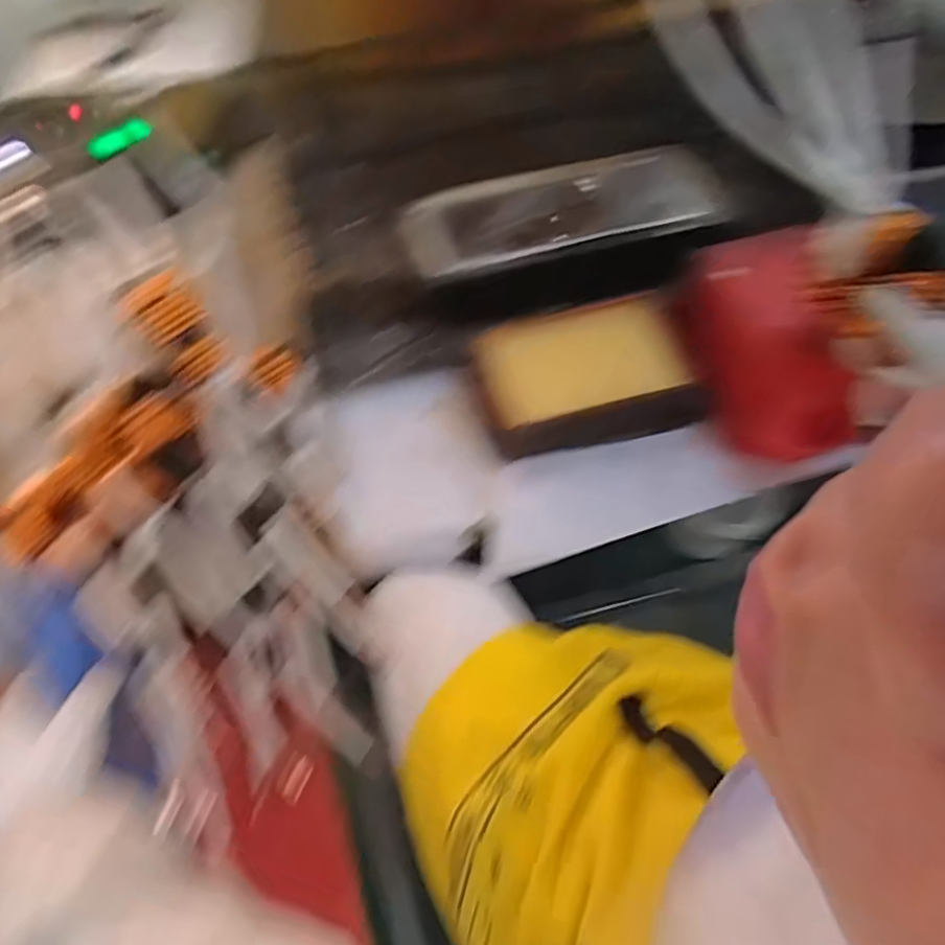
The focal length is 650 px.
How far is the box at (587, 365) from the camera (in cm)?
68.1
